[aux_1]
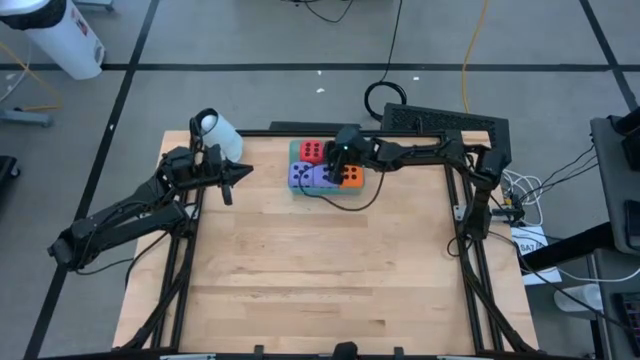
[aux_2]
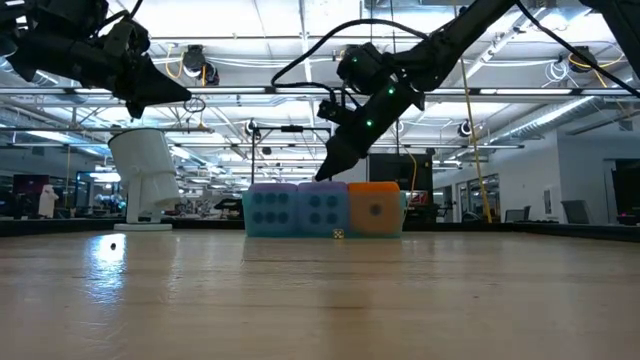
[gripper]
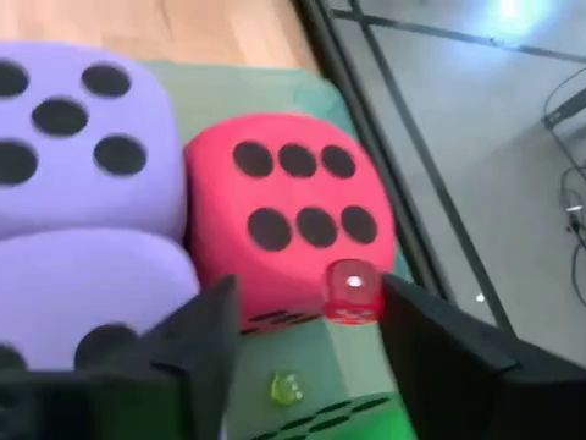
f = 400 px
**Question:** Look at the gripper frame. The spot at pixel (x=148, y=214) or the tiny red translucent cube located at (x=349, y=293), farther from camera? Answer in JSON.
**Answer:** {"estimate": "spot at pixel (x=148, y=214)"}

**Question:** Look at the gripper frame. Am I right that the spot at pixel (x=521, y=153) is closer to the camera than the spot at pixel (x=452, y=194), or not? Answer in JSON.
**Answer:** {"estimate": false}

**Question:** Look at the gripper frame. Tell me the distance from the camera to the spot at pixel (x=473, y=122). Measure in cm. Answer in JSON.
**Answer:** {"estimate_cm": 214.2}

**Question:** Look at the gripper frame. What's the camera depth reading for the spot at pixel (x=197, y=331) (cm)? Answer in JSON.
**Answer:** {"estimate_cm": 7.3}

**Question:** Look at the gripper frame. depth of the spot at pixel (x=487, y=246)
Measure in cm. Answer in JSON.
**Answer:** {"estimate_cm": 174.8}

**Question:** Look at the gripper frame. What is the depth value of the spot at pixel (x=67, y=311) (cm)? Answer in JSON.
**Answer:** {"estimate_cm": 10.7}

